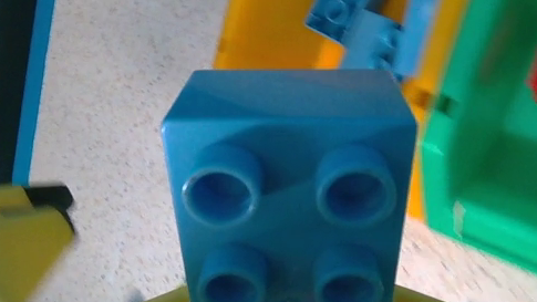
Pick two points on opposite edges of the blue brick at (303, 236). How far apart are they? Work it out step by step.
Real span ~ 3.2 cm
Opposite edges: (179, 238), (400, 236)
Apparent span = sqrt((400 - 179)**2 + (238 - 236)**2) = 221 px
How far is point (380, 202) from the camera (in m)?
0.058
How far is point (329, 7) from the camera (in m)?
0.249
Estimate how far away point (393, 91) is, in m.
0.063
